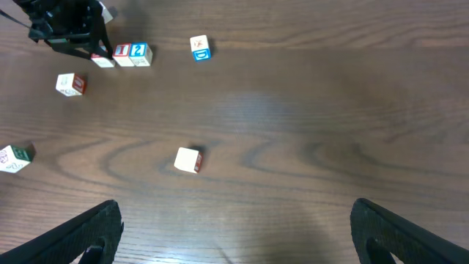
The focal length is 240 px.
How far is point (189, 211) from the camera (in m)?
0.357
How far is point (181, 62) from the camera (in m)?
0.446
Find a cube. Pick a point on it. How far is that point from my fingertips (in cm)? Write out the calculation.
Where the fingertips would meet: pixel (231, 218), depth ≈ 9.5 cm
Cube: pixel (187, 162), depth ≈ 35.2 cm
Ahead = object depth − fingertip depth = 35.2 − 9.5 = 25.7 cm
Right of the fingertips ≈ -6.5 cm
Down from the fingertips ≈ 1.2 cm
Distance = √(ahead² + right² + down²) = √(25.7² + (-6.5)² + 1.2²) = 26.5 cm
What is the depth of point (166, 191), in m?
0.369
